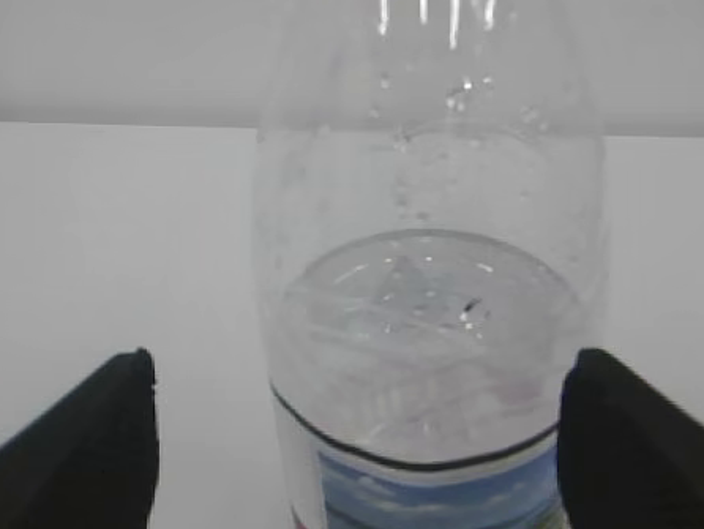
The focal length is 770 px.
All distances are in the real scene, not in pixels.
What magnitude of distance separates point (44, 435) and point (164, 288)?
26.9 cm

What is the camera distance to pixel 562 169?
0.41 metres

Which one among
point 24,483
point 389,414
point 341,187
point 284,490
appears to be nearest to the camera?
point 24,483

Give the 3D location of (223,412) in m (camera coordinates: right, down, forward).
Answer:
(-0.048, 0.056, 0.297)

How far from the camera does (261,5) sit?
42.7 centimetres

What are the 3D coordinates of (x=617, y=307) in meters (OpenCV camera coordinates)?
(0.112, 0.018, 0.327)

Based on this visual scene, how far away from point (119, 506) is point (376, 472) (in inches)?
1.89

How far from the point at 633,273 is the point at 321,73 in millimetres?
211

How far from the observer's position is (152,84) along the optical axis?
0.47m

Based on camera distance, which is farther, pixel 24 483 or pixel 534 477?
pixel 534 477

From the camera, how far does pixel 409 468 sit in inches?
5.26

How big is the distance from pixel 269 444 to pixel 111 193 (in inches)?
7.79

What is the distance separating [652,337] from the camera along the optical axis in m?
0.31

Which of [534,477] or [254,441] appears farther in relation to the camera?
[254,441]

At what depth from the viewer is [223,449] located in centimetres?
28.4

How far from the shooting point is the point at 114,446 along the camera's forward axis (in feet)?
0.33

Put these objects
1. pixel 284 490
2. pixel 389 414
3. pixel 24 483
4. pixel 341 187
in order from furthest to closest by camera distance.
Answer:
pixel 341 187 > pixel 284 490 > pixel 389 414 > pixel 24 483

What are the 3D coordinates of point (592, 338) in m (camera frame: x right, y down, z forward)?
(0.097, 0.030, 0.313)

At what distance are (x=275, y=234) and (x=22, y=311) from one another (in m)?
0.12

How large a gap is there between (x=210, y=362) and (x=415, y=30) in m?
0.22

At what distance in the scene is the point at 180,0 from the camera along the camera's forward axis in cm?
43.1

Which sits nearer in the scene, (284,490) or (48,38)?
(284,490)

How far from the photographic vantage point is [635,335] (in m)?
0.31
